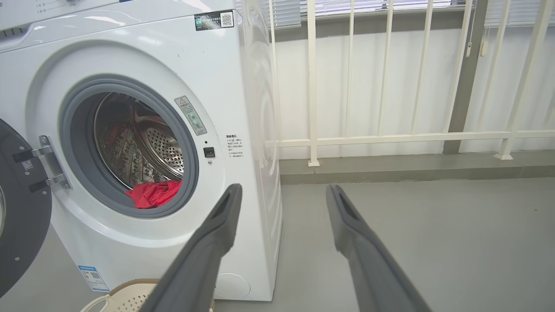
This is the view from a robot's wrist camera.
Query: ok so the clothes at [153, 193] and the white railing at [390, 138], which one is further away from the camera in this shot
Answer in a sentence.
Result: Out of the clothes at [153, 193] and the white railing at [390, 138], the one further from the camera is the white railing.
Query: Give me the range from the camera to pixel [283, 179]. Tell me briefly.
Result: The camera sees pixel [283, 179] at a depth of 1318 mm.
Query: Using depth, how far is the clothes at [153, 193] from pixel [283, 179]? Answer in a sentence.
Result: Pixel [283, 179] lies at a distance from the clothes at [153, 193] of about 829 mm.
